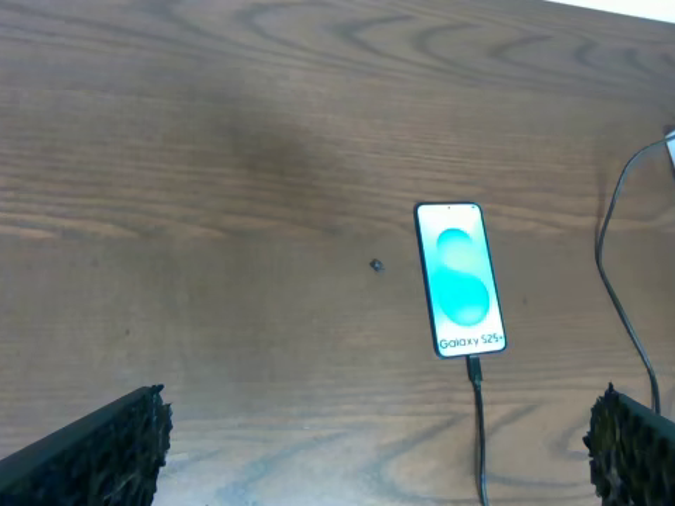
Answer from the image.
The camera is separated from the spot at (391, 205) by 18.7 inches.
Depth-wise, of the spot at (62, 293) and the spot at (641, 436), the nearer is the spot at (641, 436).
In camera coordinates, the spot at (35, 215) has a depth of 16.1 inches.
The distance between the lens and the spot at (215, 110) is 18.5 inches.
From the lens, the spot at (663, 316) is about 19.6 inches away.
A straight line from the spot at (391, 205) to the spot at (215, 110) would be 7.9 inches long.
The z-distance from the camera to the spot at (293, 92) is 19.4 inches.
